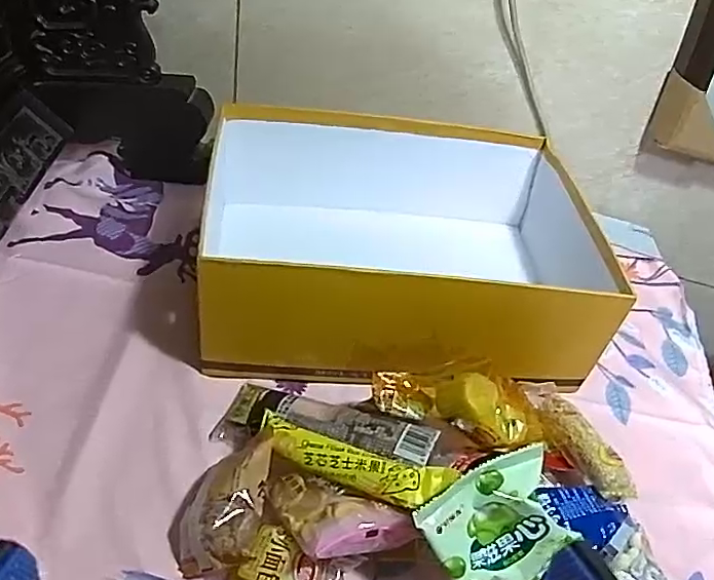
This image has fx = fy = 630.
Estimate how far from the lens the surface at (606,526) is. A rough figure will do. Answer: 39 cm
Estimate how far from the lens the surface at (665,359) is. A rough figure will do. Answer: 58 cm
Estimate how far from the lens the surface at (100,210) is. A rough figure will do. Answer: 60 cm
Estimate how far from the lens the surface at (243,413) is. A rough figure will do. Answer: 43 cm
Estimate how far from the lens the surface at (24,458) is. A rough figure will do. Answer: 40 cm
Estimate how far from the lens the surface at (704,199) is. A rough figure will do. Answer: 73 cm
